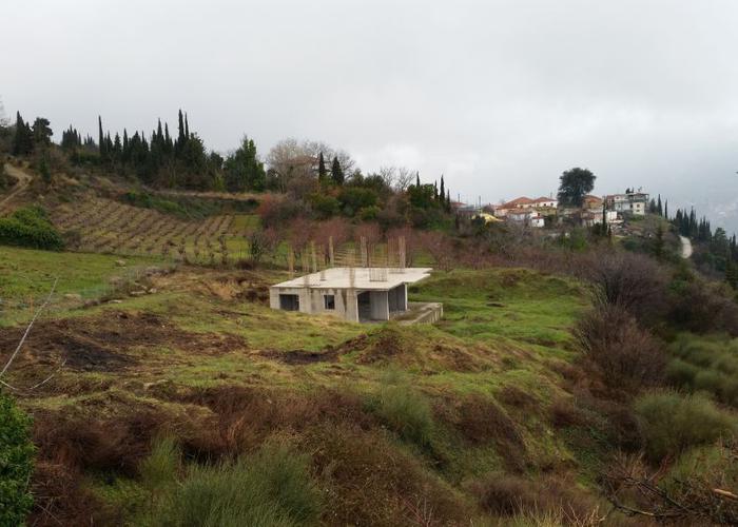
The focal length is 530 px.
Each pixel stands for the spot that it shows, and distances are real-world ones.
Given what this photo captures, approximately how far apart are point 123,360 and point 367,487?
253 inches

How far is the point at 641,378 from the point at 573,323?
793 cm

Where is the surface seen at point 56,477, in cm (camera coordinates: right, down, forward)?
(-272, 187, 459)

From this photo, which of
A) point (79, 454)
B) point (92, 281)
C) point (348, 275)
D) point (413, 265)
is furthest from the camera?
point (413, 265)

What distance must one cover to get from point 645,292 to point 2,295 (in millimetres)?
28393

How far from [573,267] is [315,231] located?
1939 centimetres

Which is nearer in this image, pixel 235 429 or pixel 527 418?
pixel 235 429

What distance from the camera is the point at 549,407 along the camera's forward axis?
12.6 meters

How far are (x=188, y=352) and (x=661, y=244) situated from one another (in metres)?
46.4

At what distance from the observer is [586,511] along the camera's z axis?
5.69 metres

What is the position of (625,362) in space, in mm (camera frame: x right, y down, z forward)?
(7910, 3037, 16234)

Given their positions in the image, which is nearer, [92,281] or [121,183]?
[92,281]

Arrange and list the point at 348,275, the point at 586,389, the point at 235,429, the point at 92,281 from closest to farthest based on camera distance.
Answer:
the point at 235,429, the point at 586,389, the point at 92,281, the point at 348,275

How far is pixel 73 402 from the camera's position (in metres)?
6.60

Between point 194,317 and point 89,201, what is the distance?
32442mm

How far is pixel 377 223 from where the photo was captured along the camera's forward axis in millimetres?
47812

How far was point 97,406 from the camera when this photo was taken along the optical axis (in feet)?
21.5

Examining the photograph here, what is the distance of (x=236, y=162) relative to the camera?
2586 inches

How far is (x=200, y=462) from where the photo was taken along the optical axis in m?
5.86

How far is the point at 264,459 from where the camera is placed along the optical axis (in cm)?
514

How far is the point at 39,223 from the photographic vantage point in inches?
1156

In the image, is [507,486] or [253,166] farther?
[253,166]

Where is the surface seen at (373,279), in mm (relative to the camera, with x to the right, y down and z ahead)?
(214, 738, 23797)
